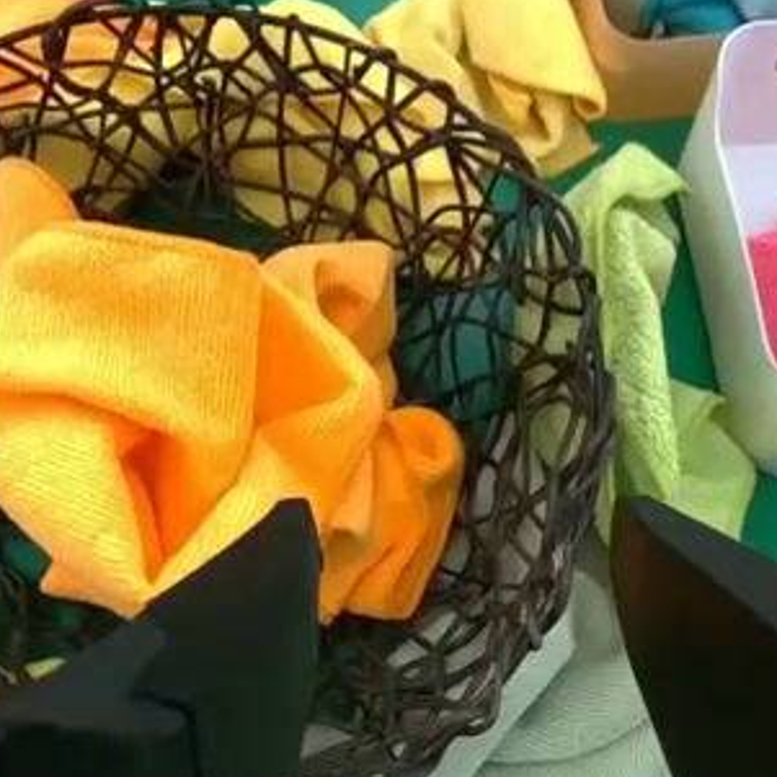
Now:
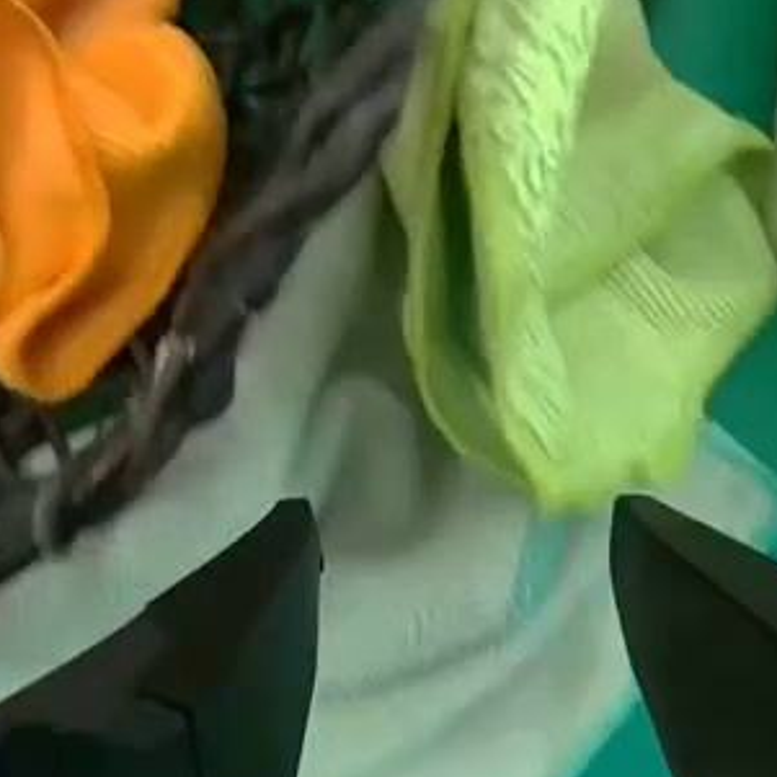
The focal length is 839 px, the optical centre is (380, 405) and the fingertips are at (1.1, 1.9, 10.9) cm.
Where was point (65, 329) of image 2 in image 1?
[403, 575]
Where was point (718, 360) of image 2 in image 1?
[739, 515]
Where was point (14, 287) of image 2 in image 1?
[375, 558]
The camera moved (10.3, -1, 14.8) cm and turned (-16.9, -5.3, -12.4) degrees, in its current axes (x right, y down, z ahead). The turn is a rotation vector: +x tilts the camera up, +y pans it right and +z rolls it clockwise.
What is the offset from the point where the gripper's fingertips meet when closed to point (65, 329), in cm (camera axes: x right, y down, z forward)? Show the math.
In image 1: (403, 575)
Lens distortion: small
With the camera's turn undone = (403, 575) rotated by (16.9, 5.3, 12.4) degrees = (470, 336)
Disparity in x = 470 - 65 = 405 px
Pixels from centre = 470 - 380 = 90 px
Depth = (focal length * move right - pixels from centre * move ahead) / disparity = (839 * 10.3 - 90 * 14.8) / 405 = (8641.7 - 1332) / 405 = 7309.7 / 405 = 18.0 cm
Right of the camera = (x - centre x) * depth / focal length = (65 - 380) * 18.0 / 839 = -6.8 cm
Down from the camera = (y - centre y) * depth / focal length = (329 - 405) * 18.0 / 839 = -1.6 cm
Offset = (right, down, depth) - fingertips = (-6.8, -1.6, 18.0) - (1.1, 1.9, 10.9) = (-7.9, -3.5, 7.1) cm
If I closed now, would that point be between the fingertips? no
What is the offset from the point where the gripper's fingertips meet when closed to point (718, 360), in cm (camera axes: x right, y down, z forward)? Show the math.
In image 1: (739, 515)
Lens distortion: small
With the camera's turn undone = (739, 515) rotated by (16.9, 5.3, 12.4) degrees = (824, 353)
Disparity in x = 824 - 718 = 106 px
Pixels from centre = 824 - 380 = 444 px
Depth = (focal length * move right - pixels from centre * move ahead) / disparity = (839 * 10.3 - 444 * 14.8) / 106 = (8641.7 - 6571.2) / 106 = 2070.5 / 106 = 19.5 cm
Right of the camera = (x - centre x) * depth / focal length = (718 - 380) * 19.5 / 839 = 7.9 cm
Down from the camera = (y - centre y) * depth / focal length = (360 - 405) * 19.5 / 839 = -1.0 cm
Offset = (right, down, depth) - fingertips = (7.9, -1.0, 19.5) - (1.1, 1.9, 10.9) = (6.8, -2.9, 8.6) cm
If I closed now, would that point be between the fingertips? no
